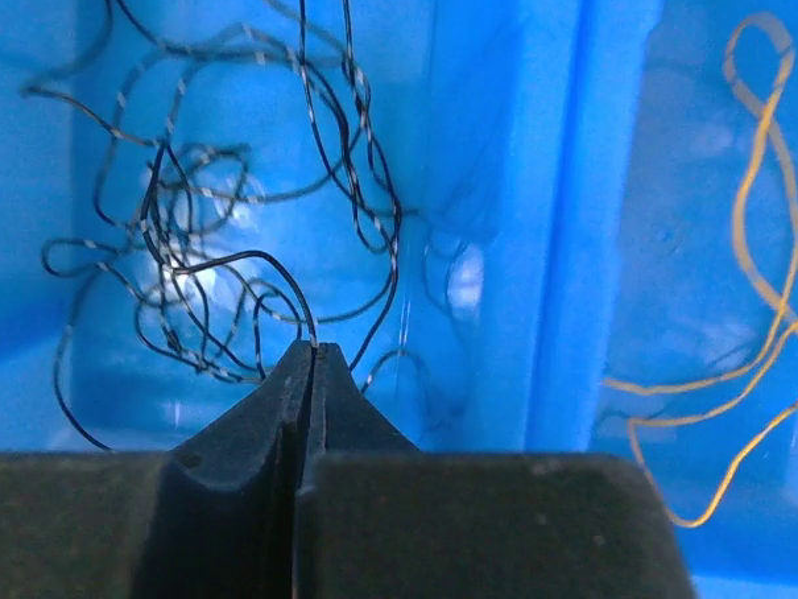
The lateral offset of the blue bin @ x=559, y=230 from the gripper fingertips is 4.6 centimeters to the right.
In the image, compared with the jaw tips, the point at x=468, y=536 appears lower.
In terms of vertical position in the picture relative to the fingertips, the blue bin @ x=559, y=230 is further up.
